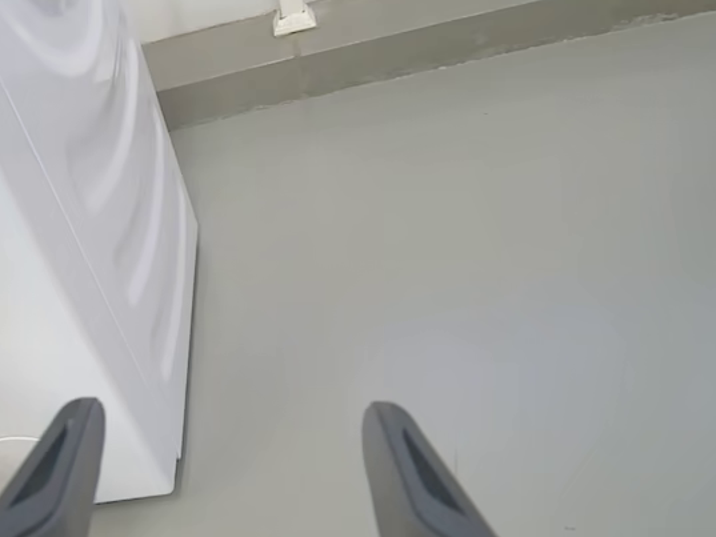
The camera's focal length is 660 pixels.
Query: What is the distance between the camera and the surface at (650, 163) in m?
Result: Approx. 0.794 m
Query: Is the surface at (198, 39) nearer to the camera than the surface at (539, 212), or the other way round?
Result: The surface at (539, 212)
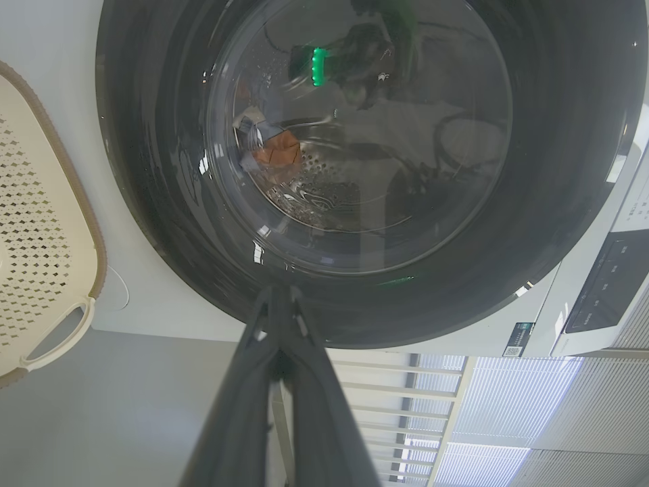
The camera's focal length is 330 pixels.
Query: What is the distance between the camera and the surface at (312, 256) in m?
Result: Approx. 0.412 m
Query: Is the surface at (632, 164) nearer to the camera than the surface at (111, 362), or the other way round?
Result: The surface at (632, 164)
